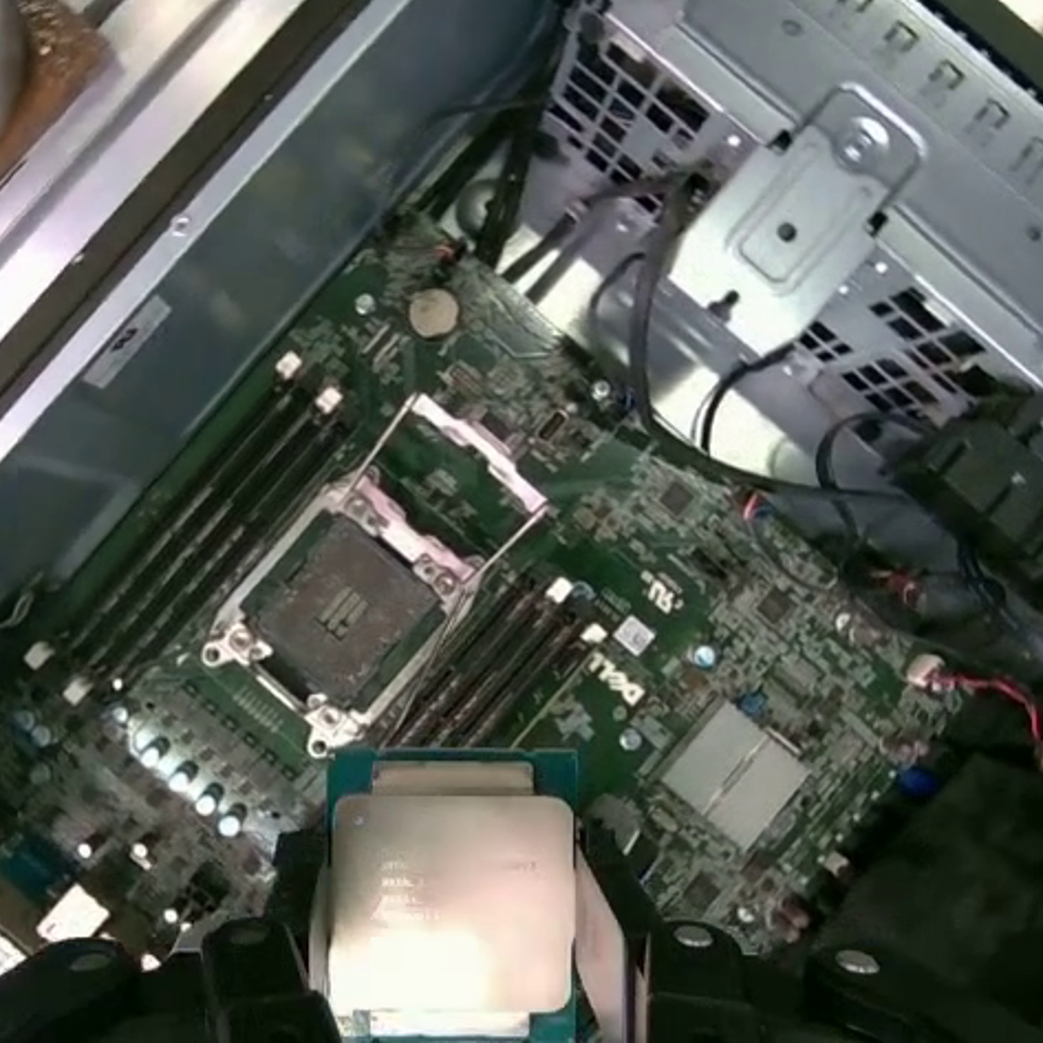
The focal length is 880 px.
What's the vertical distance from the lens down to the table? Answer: 14.4 inches
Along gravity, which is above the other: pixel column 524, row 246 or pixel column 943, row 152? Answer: pixel column 943, row 152
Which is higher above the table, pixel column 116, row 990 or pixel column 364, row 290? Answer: pixel column 116, row 990
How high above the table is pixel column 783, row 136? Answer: 3.7 inches
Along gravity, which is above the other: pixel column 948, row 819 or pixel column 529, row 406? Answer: pixel column 948, row 819
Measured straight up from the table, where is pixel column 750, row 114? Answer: 3.8 inches
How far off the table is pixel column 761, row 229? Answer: 3.8 inches
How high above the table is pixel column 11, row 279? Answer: 0.0 inches
